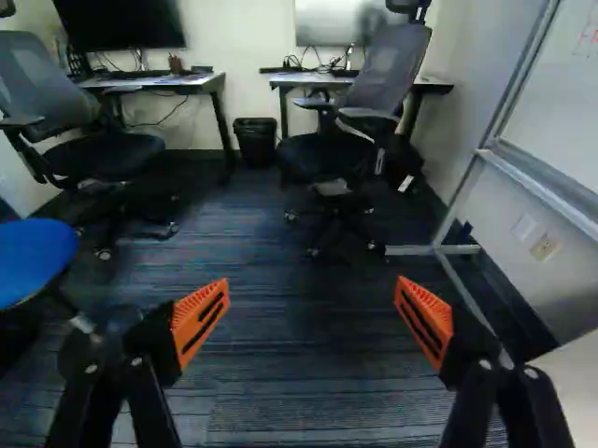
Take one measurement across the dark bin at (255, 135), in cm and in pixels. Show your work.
True size ≈ 42.7 cm
Opposite edges: (255, 118), (255, 167)
Size in the image = 167 - 118 = 49 px
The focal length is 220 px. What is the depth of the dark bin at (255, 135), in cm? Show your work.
Distance = focal length × true size / size in the image = 220 × 42.7 / 49 = 191.7 cm
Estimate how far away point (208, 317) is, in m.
0.16
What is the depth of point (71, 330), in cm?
96.2
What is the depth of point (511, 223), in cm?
108.8
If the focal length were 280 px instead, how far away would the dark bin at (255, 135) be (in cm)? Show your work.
Distance = focal length × true size / size in the image = 280 × 42.7 / 49 = 244.0 cm
